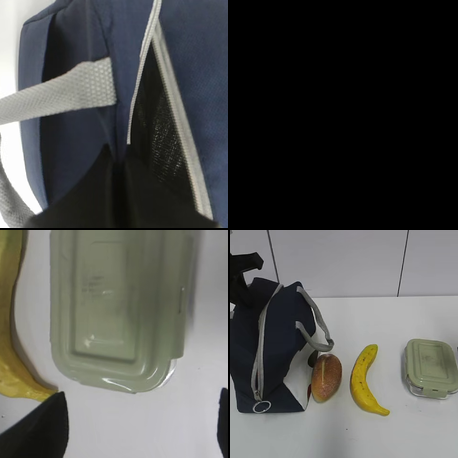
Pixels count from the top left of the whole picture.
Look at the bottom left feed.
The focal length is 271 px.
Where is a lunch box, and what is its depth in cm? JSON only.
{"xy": [122, 308], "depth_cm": 19.0}
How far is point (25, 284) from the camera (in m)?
0.285
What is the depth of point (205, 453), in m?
0.253
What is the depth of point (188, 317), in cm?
23.8
